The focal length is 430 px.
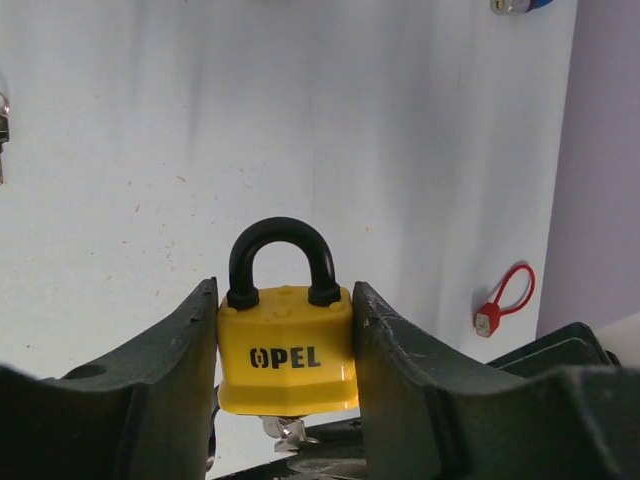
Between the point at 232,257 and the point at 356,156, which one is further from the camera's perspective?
the point at 356,156

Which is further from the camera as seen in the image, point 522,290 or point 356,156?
point 522,290

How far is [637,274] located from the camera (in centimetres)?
60.7

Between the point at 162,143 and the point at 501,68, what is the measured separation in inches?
16.71

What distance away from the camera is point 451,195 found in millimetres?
496

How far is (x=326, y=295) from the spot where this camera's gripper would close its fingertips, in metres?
0.019

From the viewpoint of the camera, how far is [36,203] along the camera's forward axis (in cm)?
25.2

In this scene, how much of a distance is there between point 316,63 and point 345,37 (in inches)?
1.64

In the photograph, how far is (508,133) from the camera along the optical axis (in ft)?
1.803

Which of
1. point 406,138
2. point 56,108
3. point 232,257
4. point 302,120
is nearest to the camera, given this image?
point 232,257

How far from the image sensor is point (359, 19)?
0.388 metres

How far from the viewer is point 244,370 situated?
134 mm

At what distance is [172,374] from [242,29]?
1.008ft

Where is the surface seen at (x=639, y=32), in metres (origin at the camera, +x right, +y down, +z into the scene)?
(0.438, -0.285, 0.612)

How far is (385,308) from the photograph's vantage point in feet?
0.394

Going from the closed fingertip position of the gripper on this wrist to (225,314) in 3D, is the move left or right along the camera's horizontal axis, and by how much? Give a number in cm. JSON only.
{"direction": "left", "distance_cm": 1.9}

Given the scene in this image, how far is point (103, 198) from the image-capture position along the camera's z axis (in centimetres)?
27.6

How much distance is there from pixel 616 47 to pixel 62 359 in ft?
2.545

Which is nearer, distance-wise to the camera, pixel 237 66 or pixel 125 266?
pixel 125 266

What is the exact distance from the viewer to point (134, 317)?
0.296 meters

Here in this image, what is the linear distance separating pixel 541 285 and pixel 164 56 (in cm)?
58.9

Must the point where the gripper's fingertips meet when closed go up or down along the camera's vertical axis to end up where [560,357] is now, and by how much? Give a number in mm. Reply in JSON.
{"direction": "down", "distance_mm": 26}

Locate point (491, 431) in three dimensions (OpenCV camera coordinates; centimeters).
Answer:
(2.0, 2.2, 5.1)

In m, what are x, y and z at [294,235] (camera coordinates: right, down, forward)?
(-0.008, -0.001, 0.131)

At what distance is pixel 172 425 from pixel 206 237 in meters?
0.255

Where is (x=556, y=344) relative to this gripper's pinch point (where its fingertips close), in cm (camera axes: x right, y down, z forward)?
(10.3, 2.2, 2.5)

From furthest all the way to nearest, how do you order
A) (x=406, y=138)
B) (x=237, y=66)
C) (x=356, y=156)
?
(x=406, y=138) → (x=356, y=156) → (x=237, y=66)
